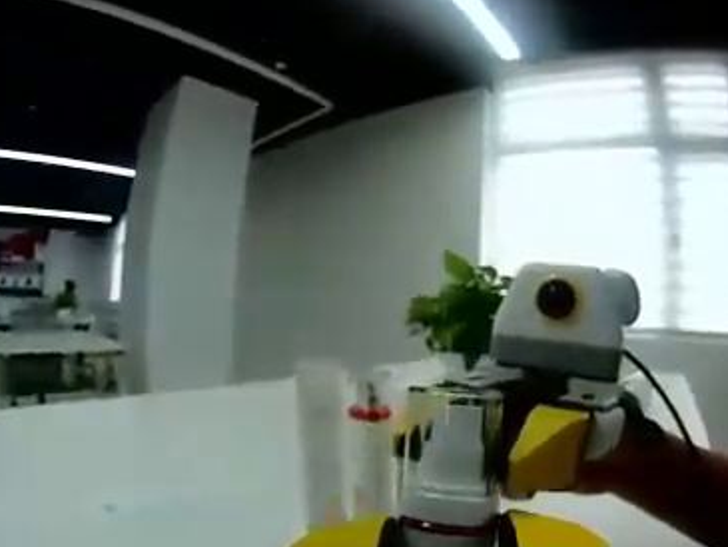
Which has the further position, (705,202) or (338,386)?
(705,202)

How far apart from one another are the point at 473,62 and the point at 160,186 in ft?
7.623

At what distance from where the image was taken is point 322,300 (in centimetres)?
342.5

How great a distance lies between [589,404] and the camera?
0.153 metres

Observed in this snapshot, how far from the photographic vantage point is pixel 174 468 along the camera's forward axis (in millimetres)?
519

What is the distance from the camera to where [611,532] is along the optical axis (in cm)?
32.9

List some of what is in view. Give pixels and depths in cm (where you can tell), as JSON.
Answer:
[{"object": "bright window", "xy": [621, 208]}, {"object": "small red-capped bottle", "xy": [365, 448]}, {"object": "tall clear tube", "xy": [318, 442]}, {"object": "white table", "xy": [82, 518]}, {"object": "green plant", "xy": [457, 308], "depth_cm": 100.2}]

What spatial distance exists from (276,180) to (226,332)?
1.708 metres

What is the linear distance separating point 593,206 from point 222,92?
2671mm

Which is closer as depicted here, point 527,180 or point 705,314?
point 705,314

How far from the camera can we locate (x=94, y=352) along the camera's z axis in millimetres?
1961

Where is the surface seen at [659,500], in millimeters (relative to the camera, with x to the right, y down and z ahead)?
(208, 162, 218)

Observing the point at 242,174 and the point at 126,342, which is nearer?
the point at 126,342

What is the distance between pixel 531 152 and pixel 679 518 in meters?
2.616

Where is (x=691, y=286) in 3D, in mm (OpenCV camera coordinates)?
(1763, 23, 1807)

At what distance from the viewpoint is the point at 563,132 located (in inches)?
93.58

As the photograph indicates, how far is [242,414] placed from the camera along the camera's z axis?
0.843m

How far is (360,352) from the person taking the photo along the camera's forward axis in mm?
3145
